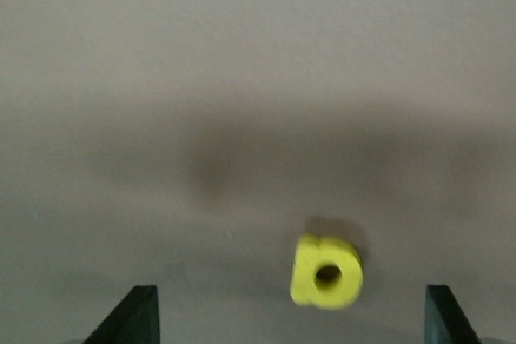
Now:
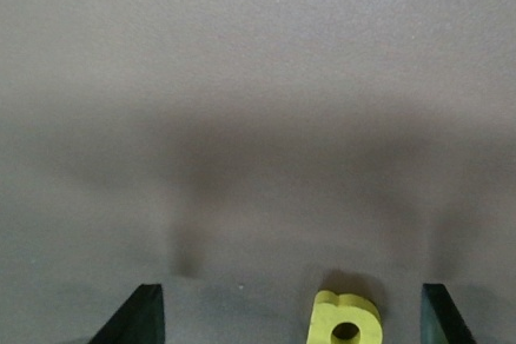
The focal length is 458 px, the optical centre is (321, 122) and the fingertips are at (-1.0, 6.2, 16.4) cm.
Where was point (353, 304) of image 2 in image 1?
[334, 246]
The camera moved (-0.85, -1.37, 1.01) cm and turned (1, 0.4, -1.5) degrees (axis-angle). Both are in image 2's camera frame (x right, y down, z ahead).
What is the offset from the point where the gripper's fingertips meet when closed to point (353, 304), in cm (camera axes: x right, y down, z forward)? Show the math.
Same point in image 1: (334, 246)
Lens distortion: small
Corrected for the turn = (334, 246) rotated by (-1, -0.4, 1.5) degrees = (327, 255)
Shift in y = 255 - 304 = -49 px
Pixels from centre = 255 - 122 = 133 px
Depth = (focal length * move down - pixels from centre * move ahead) / shift = (458 * (-1.37) - 133 * 1.01) / (-49) = (-627.46 - 134.33) / (-49) = -761.79 / (-49) = 15.5 cm
Right of the camera = (x - centre x) * depth / focal length = (353 - 321) * 15.5 / 458 = 1.1 cm
Down from the camera = (y - centre y) * depth / focal length = (304 - 122) * 15.5 / 458 = 6.2 cm
Offset = (right, down, depth) - fingertips = (1.1, 6.2, 15.5) - (-1.0, 6.2, 16.4) = (2.1, 0.0, -0.9) cm
If I closed now, would that point be between the fingertips? maybe
